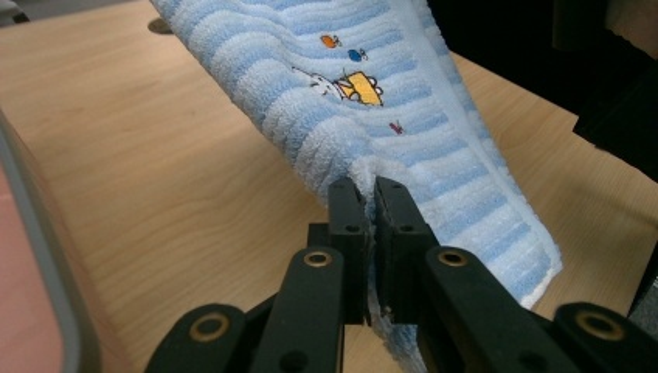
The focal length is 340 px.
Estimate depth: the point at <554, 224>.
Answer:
Roughly 25.8 cm.
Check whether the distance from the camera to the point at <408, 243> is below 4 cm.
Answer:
No.
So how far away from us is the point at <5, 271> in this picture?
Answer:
Roughly 19.7 cm.
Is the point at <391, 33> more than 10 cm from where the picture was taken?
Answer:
Yes.
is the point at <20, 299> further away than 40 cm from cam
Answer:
No.
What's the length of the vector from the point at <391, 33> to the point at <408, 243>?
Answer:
Roughly 14.0 cm.
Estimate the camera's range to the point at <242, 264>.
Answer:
Roughly 21.7 cm.
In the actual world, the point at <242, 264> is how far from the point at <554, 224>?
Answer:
Roughly 23.4 cm.
